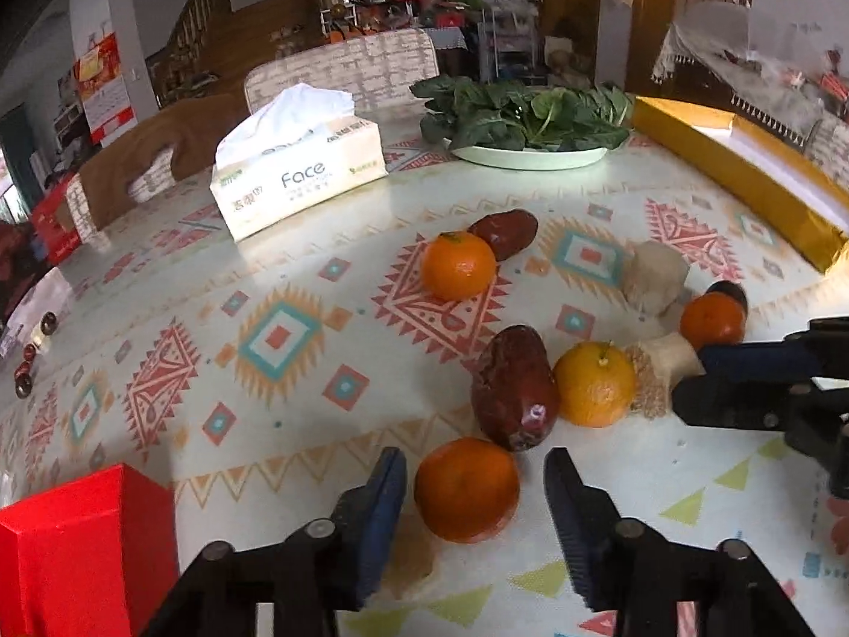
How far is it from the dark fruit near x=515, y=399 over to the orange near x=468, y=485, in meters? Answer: ~0.035 m
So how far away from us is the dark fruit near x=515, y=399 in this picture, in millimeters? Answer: ~125 mm
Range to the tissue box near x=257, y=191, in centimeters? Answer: ~22.0 cm
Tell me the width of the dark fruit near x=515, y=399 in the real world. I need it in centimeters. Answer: ~3.1 cm
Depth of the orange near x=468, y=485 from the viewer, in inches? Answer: ~4.1 in
